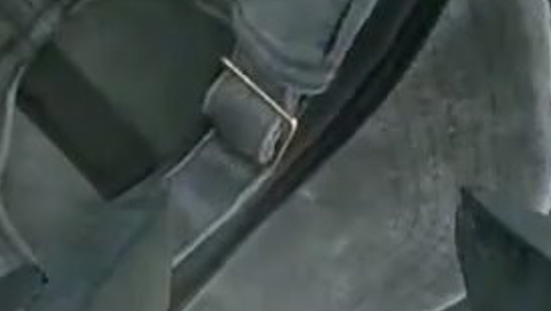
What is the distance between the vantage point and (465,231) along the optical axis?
0.106 meters

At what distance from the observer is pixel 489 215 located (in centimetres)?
9.5

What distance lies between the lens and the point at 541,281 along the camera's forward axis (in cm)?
8.2

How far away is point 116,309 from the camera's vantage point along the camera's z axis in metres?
0.076
